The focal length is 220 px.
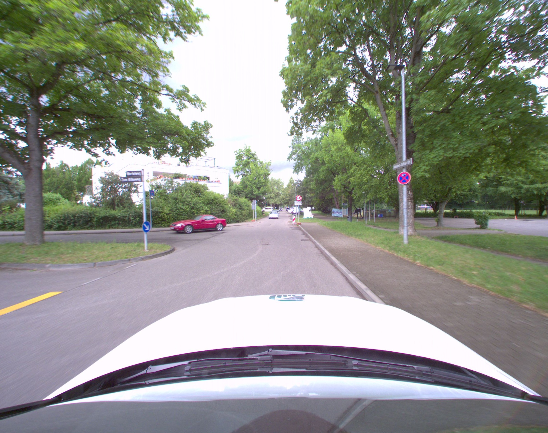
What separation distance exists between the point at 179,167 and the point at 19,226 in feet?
65.7

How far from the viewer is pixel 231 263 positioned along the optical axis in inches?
261

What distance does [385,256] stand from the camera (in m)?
6.22

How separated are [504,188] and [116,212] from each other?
151 ft

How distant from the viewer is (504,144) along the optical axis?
9144 mm

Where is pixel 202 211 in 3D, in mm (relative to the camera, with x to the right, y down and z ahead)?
(-6781, -482, 21380)

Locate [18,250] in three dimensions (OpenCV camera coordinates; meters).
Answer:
(-8.65, 1.13, 7.93)

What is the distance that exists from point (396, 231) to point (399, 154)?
3.62 m

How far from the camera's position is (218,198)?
23340mm

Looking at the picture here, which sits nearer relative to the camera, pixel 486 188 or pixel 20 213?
pixel 20 213

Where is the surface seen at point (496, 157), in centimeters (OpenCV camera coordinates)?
(1200, -313, 1127)

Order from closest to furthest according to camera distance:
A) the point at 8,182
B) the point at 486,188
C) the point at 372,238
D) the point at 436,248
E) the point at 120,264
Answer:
the point at 436,248
the point at 120,264
the point at 372,238
the point at 8,182
the point at 486,188

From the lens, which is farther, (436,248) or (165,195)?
(165,195)

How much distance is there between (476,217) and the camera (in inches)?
710

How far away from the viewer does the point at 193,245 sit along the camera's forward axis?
1039cm

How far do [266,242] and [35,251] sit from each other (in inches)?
322

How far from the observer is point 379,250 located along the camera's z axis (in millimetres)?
7328

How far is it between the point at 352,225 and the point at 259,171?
1302 inches

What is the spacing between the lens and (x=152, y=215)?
18.4 metres

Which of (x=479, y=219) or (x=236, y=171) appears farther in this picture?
(x=236, y=171)

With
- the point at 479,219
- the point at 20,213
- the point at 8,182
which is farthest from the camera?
the point at 8,182

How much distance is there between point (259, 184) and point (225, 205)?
21.2 metres

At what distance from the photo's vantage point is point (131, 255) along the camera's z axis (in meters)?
7.34
